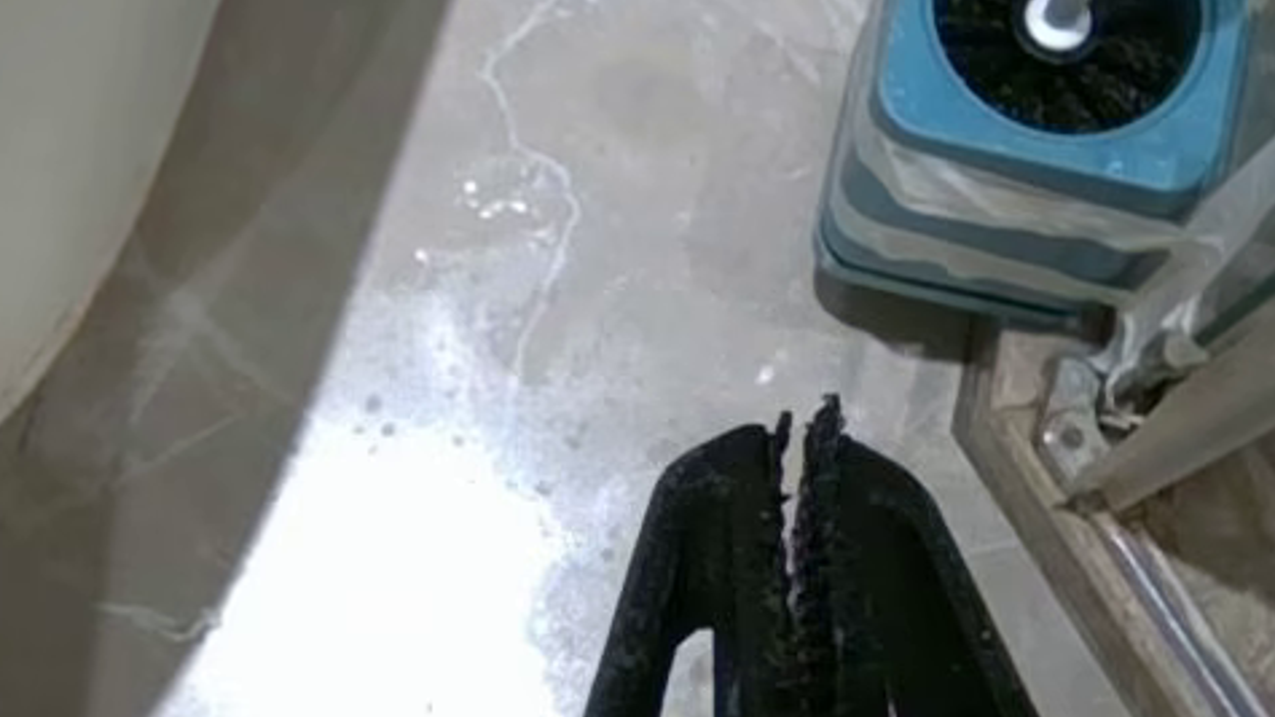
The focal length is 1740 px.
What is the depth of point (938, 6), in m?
0.508
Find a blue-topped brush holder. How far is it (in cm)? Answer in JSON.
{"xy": [1002, 216], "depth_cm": 52.3}
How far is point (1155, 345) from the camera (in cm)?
54.6
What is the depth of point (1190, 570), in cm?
59.9
